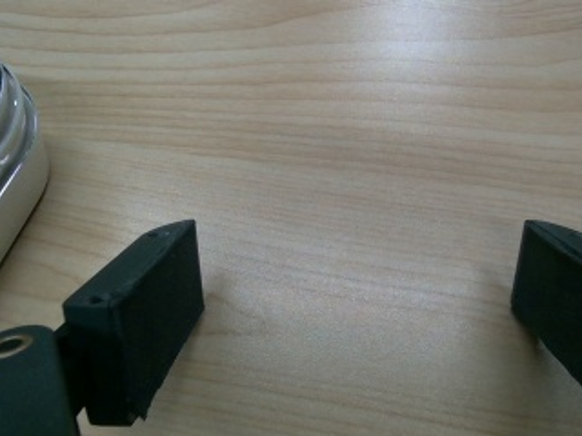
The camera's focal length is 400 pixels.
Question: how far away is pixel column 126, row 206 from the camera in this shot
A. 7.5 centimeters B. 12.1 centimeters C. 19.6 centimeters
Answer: B

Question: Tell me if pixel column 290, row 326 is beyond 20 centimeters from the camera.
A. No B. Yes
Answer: A

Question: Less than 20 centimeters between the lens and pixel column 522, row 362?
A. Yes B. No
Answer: A

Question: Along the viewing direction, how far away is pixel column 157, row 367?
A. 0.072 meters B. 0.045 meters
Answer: A

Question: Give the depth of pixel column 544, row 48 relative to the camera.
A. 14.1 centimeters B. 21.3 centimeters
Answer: A

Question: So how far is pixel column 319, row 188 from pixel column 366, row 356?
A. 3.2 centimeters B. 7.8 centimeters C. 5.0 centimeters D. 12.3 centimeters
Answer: C

